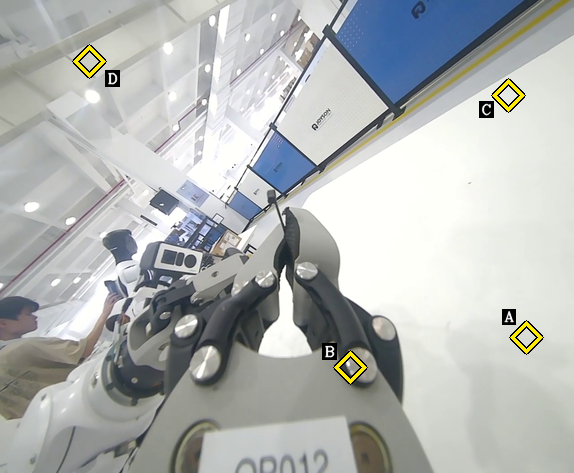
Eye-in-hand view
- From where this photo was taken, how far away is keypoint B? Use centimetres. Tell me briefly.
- 6.1 cm or so.
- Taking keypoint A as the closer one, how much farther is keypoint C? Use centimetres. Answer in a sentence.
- It's 14.4 cm deeper.
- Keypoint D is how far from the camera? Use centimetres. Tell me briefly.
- Approximately 390.8 cm.
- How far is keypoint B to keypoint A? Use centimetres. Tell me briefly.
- Around 17.0 cm.
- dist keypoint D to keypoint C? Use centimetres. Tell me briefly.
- About 640.4 cm.
